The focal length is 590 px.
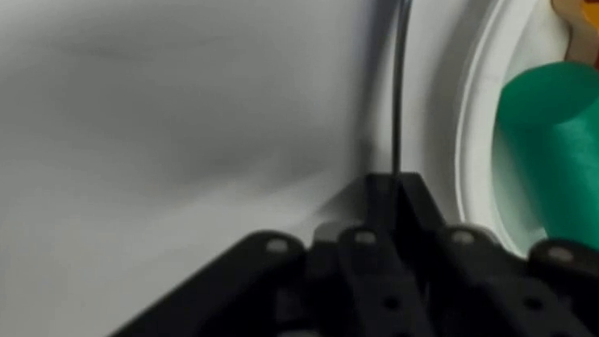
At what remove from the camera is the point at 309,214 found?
0.17 m

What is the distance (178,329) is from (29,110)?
0.06 meters

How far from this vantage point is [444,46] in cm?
16.7

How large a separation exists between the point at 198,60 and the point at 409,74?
6.1 centimetres

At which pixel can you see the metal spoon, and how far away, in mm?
(400, 37), 157 mm

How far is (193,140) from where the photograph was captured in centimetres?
14.7

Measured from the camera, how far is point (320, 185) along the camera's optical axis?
167 mm

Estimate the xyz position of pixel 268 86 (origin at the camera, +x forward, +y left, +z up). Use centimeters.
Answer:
(15.0, 0.8, 2.1)

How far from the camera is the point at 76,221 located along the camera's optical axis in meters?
0.14

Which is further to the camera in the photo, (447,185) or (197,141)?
(447,185)

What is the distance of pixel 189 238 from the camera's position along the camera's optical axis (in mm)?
157

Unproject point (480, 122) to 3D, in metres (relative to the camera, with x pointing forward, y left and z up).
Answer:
(0.167, -0.050, 0.013)

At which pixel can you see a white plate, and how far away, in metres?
(476, 139), 0.168 metres

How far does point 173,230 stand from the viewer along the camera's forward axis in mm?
154

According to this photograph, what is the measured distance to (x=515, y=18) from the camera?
15.8cm

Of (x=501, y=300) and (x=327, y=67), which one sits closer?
(x=501, y=300)

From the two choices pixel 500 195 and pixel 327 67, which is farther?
pixel 500 195

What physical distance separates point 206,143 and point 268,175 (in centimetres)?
2.0

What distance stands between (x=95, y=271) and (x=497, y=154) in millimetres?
122
